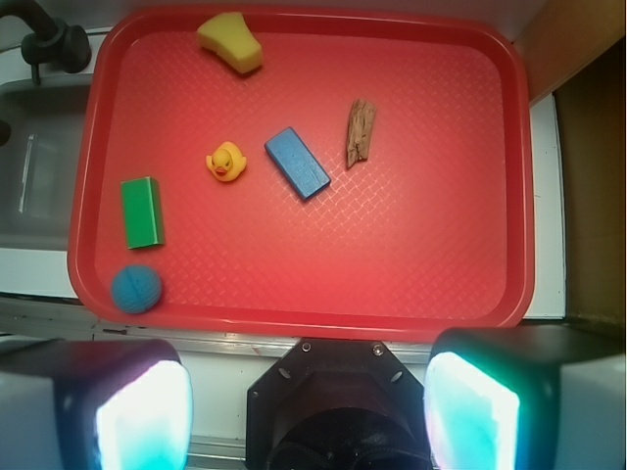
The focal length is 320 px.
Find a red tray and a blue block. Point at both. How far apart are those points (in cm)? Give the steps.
Red tray: at (422, 285), depth ≈ 28.5 cm
Blue block: at (297, 162), depth ≈ 28.1 cm
Gap across the image ≈ 15.5 cm
Depth gap = 28.5 − 28.1 = 0.4 cm
Distance = √(gap across the image² + depth gap²) = √(15.5² + 0.4²) = 15.5 cm
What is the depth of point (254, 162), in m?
0.295
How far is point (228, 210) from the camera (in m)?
0.292
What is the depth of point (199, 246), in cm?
29.0
